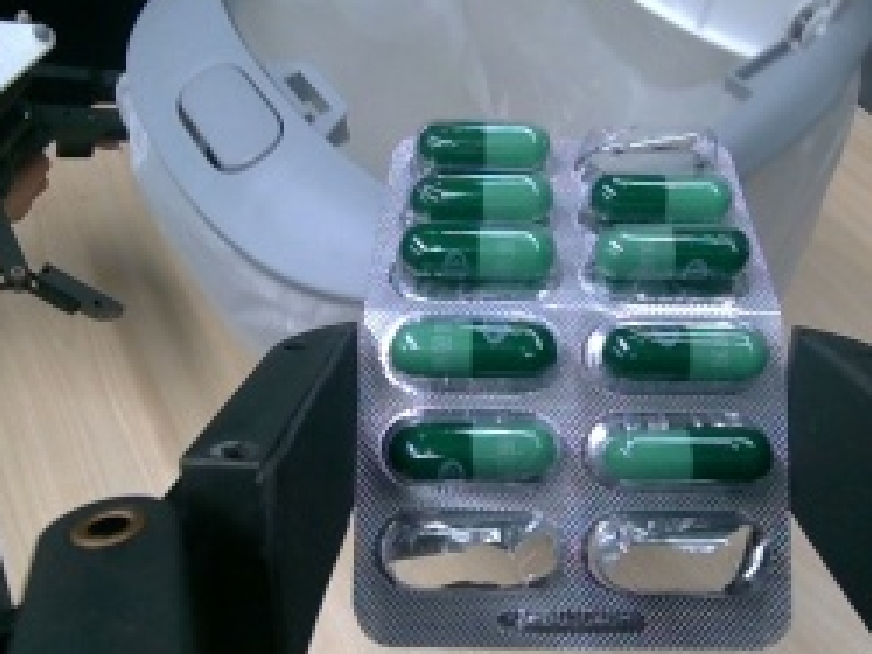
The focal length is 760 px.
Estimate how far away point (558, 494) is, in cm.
8.3
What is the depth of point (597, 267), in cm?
9.0
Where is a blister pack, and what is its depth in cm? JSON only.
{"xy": [572, 515], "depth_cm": 8.3}
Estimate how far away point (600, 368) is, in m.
0.085
